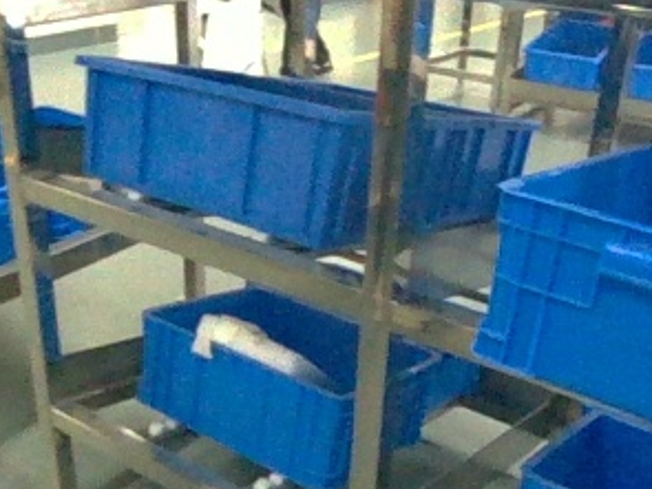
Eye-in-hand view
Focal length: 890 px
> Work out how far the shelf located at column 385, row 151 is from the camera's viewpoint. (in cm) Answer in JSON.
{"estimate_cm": 94}
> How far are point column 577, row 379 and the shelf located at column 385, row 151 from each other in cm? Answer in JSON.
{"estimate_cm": 31}
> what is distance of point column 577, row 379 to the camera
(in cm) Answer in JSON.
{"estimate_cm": 77}
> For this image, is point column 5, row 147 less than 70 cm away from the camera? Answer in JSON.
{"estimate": false}
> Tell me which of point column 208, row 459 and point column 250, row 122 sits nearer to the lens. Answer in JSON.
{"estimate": "point column 250, row 122"}
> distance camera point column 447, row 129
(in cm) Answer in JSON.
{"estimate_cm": 128}
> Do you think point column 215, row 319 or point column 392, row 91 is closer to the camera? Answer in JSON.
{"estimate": "point column 392, row 91"}
